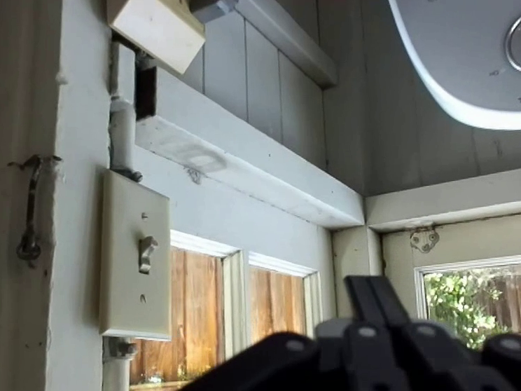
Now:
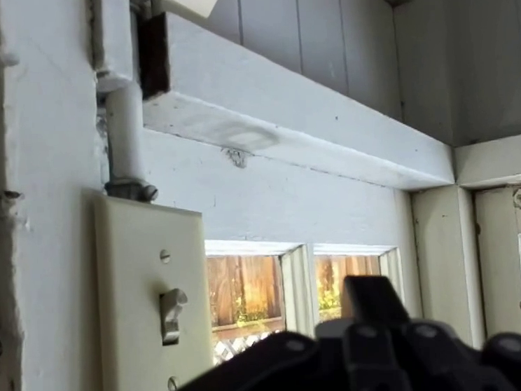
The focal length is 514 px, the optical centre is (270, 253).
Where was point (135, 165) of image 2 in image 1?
[128, 159]
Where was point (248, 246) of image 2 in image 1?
[199, 242]
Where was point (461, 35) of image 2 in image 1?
[373, 114]
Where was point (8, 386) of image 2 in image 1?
[42, 274]
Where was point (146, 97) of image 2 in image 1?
[138, 119]
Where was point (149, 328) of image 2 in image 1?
[131, 259]
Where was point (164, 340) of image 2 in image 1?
[140, 269]
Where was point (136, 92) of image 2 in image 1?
[132, 114]
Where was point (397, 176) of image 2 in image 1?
[318, 212]
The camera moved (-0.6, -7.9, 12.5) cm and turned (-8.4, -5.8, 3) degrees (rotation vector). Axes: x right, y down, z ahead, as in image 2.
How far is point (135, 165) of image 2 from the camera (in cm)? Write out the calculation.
Match in image 1: (128, 159)
Lens distortion: small
Without the rotation = (128, 159) rotated by (8.4, 5.8, -3) degrees = (172, 88)
Shift in y = 88 − 165 = -77 px
Pixels from centre = 88 − 253 = -165 px
Depth = (focal length × move down − pixels from centre × move ahead) / shift = (514 × (-7.9) − (-165) × 12.5) / (-77) = (-4060.6 − (-2062.5)) / (-77) = -1998.1 / (-77) = 25.9 cm
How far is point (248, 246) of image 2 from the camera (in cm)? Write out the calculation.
Match in image 1: (199, 242)
Lens distortion: small
Without the rotation = (199, 242) rotated by (8.4, 5.8, -3) degrees = (248, 169)
Shift in y = 169 − 246 = -77 px
Pixels from centre = 169 − 253 = -84 px
Depth = (focal length × move down − pixels from centre × move ahead) / shift = (514 × (-7.9) − (-84) × 12.5) / (-77) = (-4060.6 − (-1050)) / (-77) = -3010.6 / (-77) = 39.1 cm
